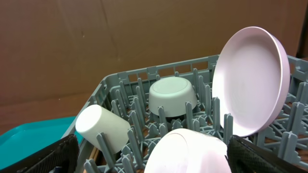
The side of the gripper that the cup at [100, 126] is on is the left.
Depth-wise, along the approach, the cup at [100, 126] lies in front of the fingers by 0.146m.
